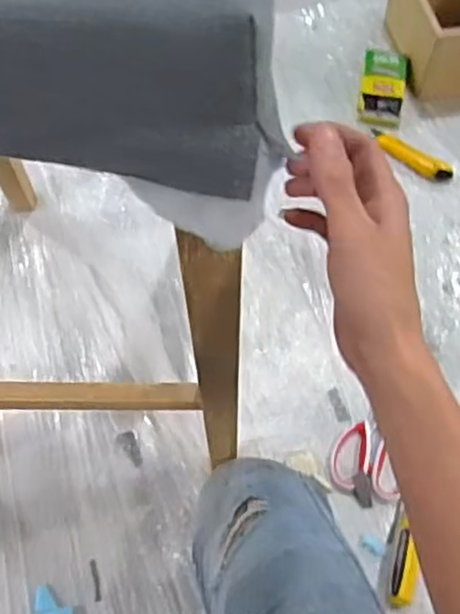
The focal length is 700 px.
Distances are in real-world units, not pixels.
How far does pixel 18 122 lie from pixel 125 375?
0.64m

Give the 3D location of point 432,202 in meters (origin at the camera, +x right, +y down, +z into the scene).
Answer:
(0.329, -0.168, 1.125)

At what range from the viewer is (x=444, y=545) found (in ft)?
1.21

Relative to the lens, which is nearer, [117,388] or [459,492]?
[459,492]

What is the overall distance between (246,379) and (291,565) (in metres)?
0.36

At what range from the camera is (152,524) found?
0.86 metres

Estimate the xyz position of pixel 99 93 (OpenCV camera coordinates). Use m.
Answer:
(-0.059, -0.096, 0.314)

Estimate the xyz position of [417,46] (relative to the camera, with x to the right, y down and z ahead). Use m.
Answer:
(0.326, -0.454, 1.208)

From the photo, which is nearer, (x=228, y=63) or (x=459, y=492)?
(x=228, y=63)

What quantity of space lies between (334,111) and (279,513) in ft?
2.64

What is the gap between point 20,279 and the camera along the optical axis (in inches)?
40.58

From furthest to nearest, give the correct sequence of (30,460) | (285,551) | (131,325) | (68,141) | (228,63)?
(131,325) → (30,460) → (285,551) → (68,141) → (228,63)

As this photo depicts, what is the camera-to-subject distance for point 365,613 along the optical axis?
2.012ft

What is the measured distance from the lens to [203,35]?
0.29 m

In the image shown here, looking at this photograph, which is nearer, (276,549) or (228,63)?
(228,63)

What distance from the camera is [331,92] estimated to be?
1244 mm

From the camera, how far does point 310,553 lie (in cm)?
64.4

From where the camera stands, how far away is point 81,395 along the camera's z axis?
0.71 metres

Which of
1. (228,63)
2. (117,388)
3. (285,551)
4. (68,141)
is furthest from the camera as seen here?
(117,388)

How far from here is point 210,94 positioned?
31.8 cm

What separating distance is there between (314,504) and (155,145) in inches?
20.23

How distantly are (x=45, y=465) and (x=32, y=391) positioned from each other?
21.5cm
